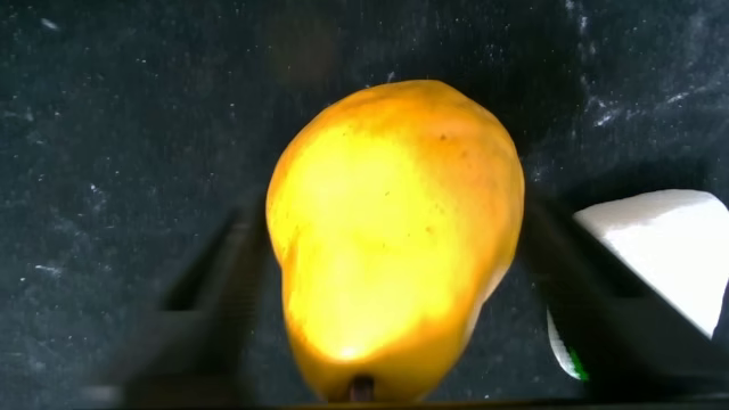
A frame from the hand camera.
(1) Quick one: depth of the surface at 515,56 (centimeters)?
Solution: 11.5 cm
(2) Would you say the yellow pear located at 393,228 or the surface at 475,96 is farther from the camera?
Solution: The surface at 475,96
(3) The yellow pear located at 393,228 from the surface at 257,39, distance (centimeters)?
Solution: 7.6 cm
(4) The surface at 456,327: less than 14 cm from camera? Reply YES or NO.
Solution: YES
